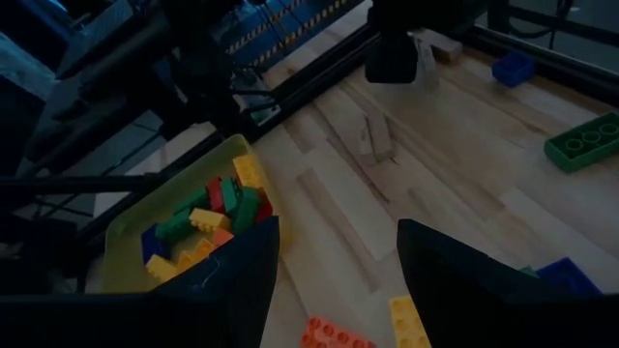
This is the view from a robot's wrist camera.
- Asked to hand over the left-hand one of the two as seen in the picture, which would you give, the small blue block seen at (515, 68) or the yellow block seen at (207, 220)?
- the yellow block
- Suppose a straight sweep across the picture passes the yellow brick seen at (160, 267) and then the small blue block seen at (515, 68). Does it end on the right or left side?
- right
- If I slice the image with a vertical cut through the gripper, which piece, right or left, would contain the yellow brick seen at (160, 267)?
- left
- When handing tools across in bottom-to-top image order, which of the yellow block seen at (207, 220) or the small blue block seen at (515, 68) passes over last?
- the small blue block
